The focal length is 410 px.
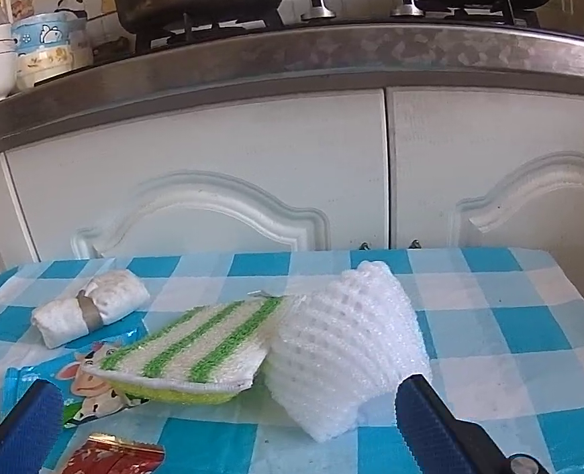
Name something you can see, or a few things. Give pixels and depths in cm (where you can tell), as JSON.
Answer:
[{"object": "green-striped sponge", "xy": [193, 352], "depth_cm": 20.4}, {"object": "white foam net", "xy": [341, 352]}, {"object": "blue cow-print packet", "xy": [86, 390], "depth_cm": 22.5}]

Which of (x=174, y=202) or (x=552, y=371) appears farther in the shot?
(x=174, y=202)

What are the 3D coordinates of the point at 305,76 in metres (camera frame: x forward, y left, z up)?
(0.334, -0.014, 0.137)

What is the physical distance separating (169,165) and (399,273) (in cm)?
24.0

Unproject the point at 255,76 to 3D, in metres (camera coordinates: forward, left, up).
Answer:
(0.329, 0.027, 0.135)

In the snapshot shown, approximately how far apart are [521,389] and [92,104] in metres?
0.41

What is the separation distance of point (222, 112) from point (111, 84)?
0.346ft

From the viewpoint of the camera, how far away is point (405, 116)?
0.36 metres

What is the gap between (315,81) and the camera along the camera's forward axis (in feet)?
1.14

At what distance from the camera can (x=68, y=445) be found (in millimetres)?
201

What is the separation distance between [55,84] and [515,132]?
44.6 centimetres

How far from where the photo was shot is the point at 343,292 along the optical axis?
20.1 cm

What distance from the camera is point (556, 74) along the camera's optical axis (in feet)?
1.02

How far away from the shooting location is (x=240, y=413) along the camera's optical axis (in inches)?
9.03

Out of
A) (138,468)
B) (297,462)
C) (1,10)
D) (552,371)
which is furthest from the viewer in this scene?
(1,10)

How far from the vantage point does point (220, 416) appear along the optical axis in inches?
8.99

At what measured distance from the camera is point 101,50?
76.7 centimetres

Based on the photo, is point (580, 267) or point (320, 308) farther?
point (580, 267)
